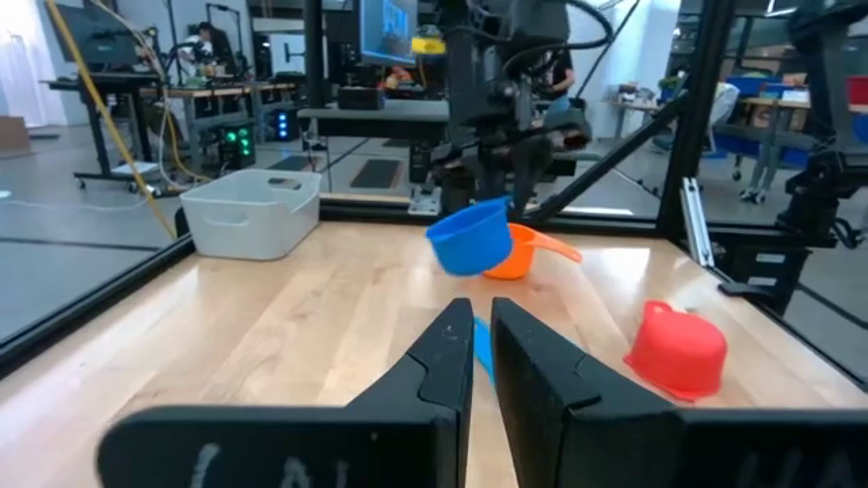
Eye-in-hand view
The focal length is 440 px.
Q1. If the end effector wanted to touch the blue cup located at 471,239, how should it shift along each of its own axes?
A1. right by 1.9 cm; down by 7.3 cm; forward by 27.9 cm

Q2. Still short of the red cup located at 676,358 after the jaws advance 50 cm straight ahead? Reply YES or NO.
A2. NO

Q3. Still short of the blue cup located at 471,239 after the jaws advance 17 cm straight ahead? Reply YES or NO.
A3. YES

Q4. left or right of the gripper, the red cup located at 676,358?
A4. right

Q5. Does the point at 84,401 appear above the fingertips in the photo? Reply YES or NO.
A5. NO

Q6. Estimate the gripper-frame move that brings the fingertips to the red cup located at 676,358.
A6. right by 18.6 cm; down by 15.4 cm; forward by 21.2 cm

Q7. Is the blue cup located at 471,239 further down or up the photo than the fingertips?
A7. up

